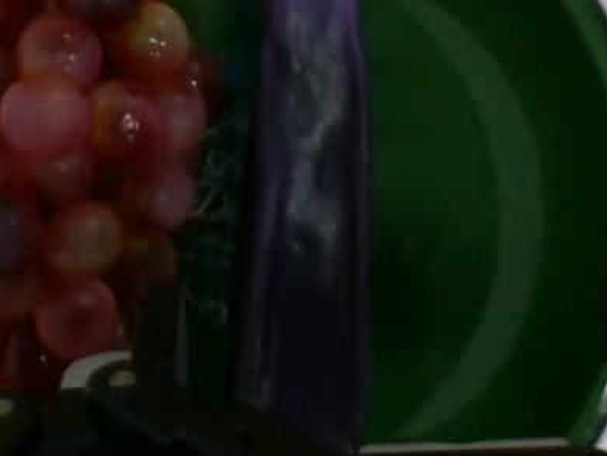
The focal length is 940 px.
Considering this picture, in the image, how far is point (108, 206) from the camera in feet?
0.773

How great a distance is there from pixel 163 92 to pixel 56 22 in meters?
0.032

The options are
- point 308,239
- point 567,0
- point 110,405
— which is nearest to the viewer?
point 110,405

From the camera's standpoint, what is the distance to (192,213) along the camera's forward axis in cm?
26.9

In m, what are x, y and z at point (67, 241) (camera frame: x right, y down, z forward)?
(-0.057, 0.003, 0.226)

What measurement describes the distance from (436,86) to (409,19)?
0.021 meters

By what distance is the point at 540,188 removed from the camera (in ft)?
0.883

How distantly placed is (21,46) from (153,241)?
0.060 m

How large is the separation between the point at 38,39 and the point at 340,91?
0.249 ft

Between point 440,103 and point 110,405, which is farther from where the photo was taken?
point 440,103

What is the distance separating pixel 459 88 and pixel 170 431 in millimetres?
177

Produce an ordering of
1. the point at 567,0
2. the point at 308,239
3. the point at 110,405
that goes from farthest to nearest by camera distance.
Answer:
1. the point at 567,0
2. the point at 308,239
3. the point at 110,405

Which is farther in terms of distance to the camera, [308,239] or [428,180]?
[428,180]

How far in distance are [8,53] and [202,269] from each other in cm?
8.1

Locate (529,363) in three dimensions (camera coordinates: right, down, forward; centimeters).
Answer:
(6.2, 3.7, 26.8)

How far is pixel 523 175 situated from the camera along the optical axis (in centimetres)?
27.0

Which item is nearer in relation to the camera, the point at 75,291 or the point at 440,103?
the point at 75,291

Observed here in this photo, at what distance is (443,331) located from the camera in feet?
0.887

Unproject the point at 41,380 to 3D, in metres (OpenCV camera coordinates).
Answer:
(-0.065, 0.038, 0.232)

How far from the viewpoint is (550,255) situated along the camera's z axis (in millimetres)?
267

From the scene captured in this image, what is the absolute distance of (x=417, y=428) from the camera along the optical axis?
0.270 meters

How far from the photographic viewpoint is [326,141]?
0.735ft

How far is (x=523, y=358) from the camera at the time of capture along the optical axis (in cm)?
26.8
